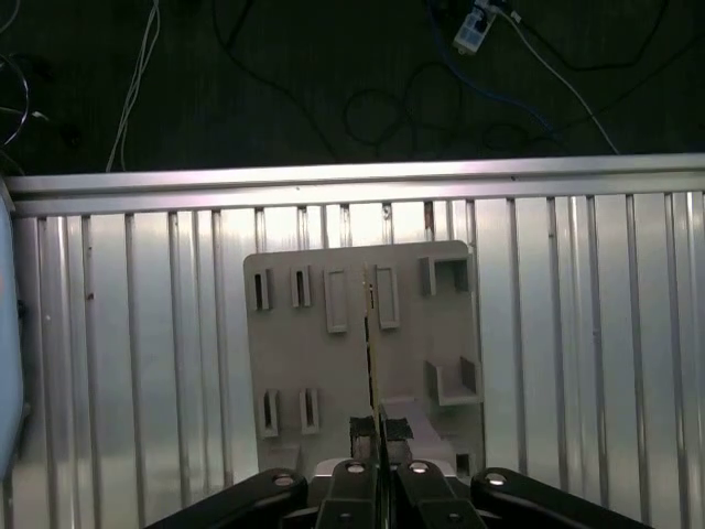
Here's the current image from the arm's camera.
Distance from camera to the surface at (579, 274): does it exceed 0.6 meters?
(A) No
(B) Yes
(A)
What depth would a depth sensor at the camera report for the grey fixture plate near (310, 365)?
(A) 0.40 meters
(B) 0.19 meters
(A)
Estimate the real-world distance between the grey fixture plate near (310, 365) and the surface at (105, 192).
(A) 0.25 meters
(B) 0.13 meters
(C) 0.50 meters
(A)
Tell me if the surface at (105, 192) is nearer to the camera than 0.7 meters.
(A) Yes
(B) No
(A)
The surface at (104, 317) — depth?
(A) 3.14 meters
(B) 0.79 meters
(C) 0.40 meters
(D) 1.58 meters
(C)
